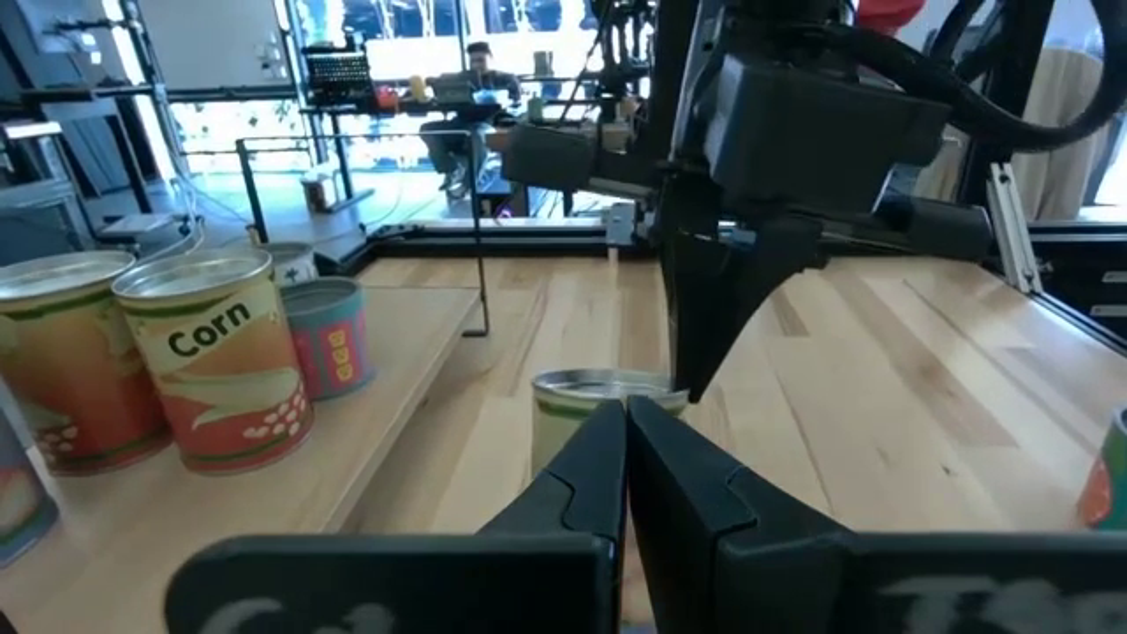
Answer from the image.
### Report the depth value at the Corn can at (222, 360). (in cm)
about 26.8 cm

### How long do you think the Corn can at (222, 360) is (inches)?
about 4.5 in

